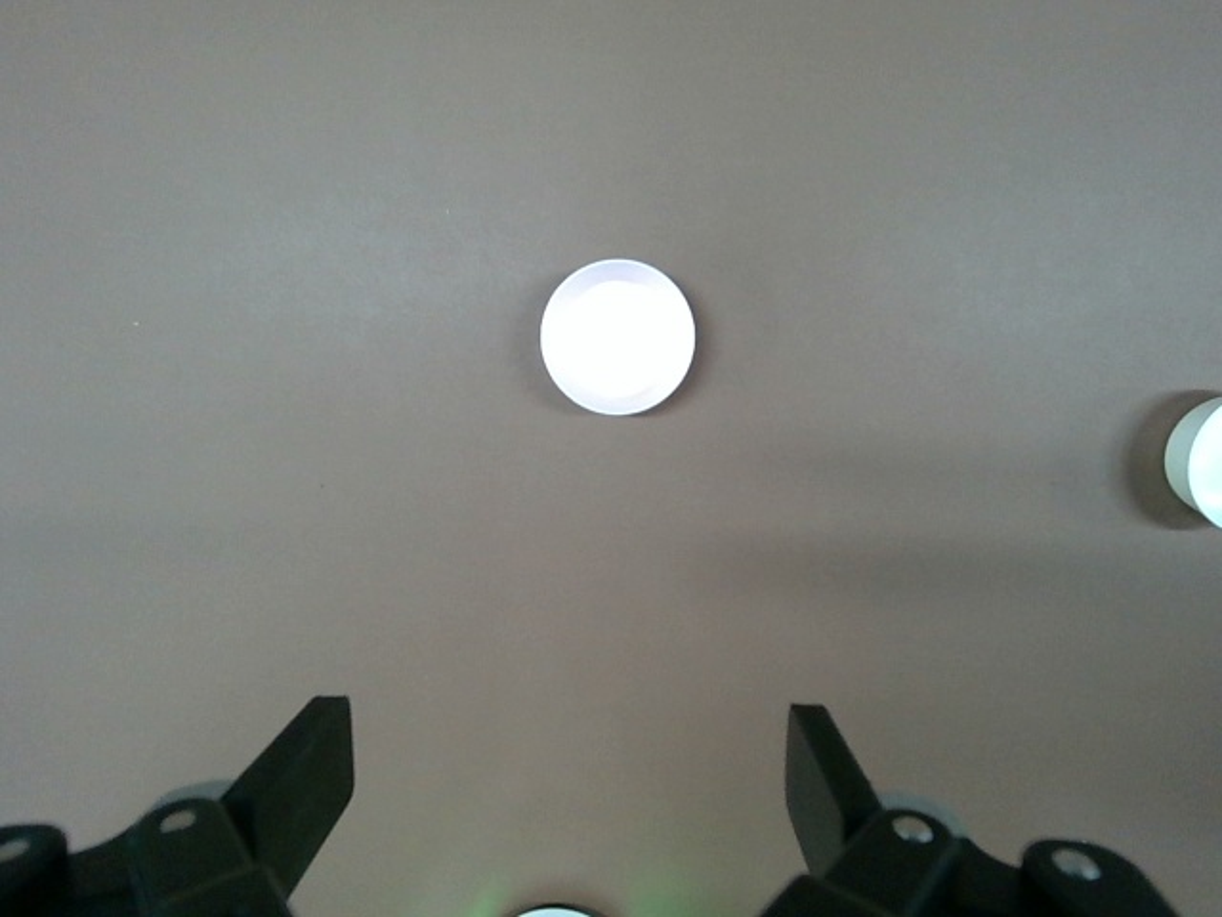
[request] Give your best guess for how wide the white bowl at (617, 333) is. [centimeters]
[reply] 12.2 cm
